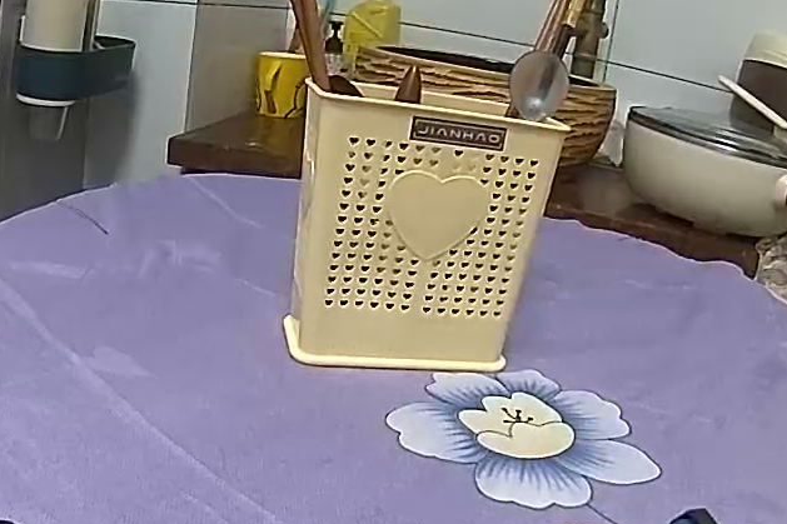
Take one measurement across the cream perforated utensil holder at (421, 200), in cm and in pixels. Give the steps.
Physical size ≈ 13.4 cm
Edges: (300, 220), (532, 243)
Size in the image = √((532 − 300)² + (243 − 220)²) = 233 px
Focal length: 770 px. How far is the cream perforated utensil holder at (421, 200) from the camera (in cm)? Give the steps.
Depth = focal length × physical size ÷ size in the image = 770 × 13.4 ÷ 233 = 44.3 cm
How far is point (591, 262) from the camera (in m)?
0.695
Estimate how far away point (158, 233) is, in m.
0.587
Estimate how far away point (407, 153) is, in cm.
39.7
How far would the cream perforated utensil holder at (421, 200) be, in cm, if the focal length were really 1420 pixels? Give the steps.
Depth = focal length × physical size ÷ size in the image = 1420 × 13.4 ÷ 233 = 81.7 cm
